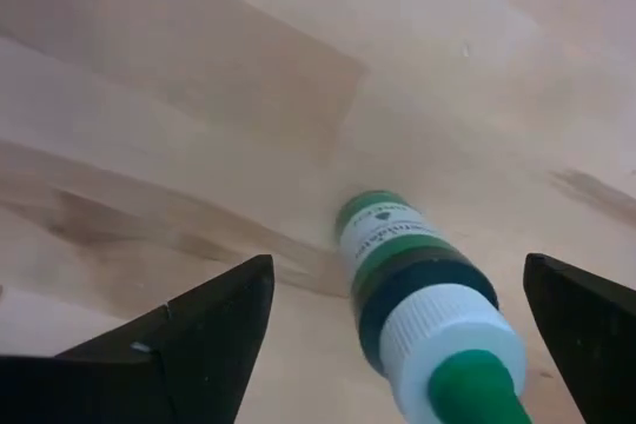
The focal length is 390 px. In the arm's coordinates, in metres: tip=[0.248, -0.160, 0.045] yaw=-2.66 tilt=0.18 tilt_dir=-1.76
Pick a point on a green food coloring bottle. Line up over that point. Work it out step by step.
Green food coloring bottle: pixel (412, 280)
Spot straight below the gripper: (409, 277)
Gap right in the picture ≈ -0.002 m
Gap up in the picture ≈ 0.005 m
Picture right, in the arm's axes = (cos(yaw), sin(yaw)) = (cos(-2.66), sin(-2.66)) = (-0.886, -0.463)
Picture up, in the arm's axes = (-sin(yaw), cos(yaw)) = (0.463, -0.886)
Move = gap right * picture right + gap up * picture up = -0.002 * (-0.886, -0.463) + 0.005 * (0.463, -0.886) = (0.004, -0.004) m
Goal = tip + move = (0.248, -0.160) + (0.004, -0.004) = (0.252, -0.164) m
Length of the move = sqrt(0.004^2 + (-0.004)^2) = 0.006 m
Lined up to begin with (within 0.02 m)? 0.006 < 0.02, so yes
